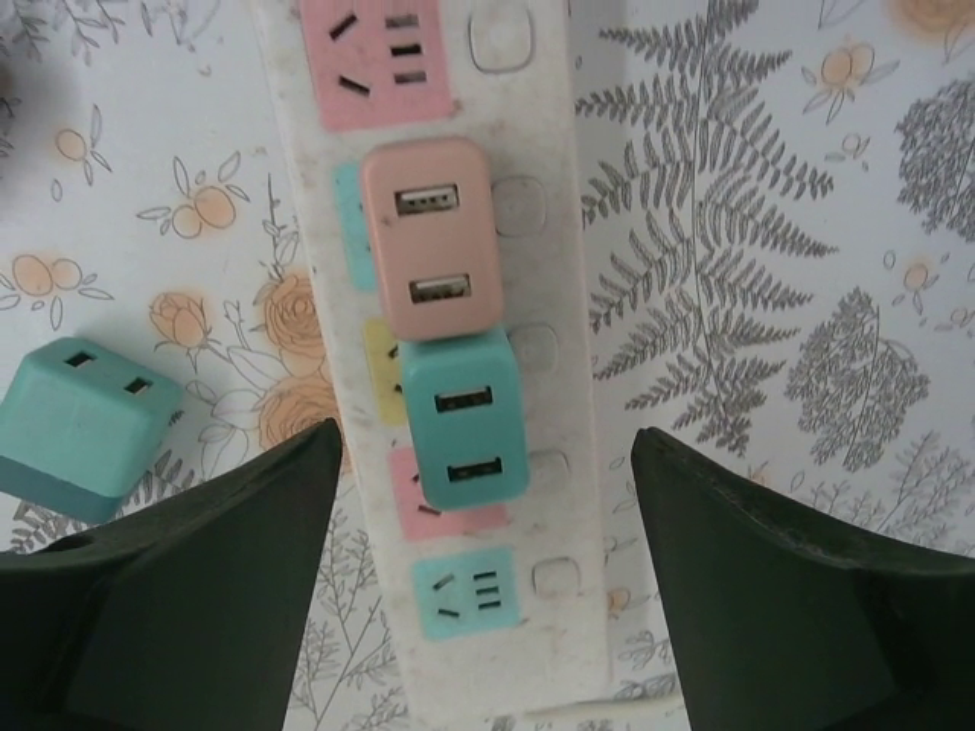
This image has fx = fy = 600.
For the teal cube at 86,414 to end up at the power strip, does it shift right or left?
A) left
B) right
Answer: B)
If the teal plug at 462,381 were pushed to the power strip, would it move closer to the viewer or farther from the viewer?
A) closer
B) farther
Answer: B)
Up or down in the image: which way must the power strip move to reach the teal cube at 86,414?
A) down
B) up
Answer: B)
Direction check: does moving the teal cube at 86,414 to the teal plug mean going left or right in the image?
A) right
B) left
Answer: A)
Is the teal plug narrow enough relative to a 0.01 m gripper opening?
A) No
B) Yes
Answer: A)
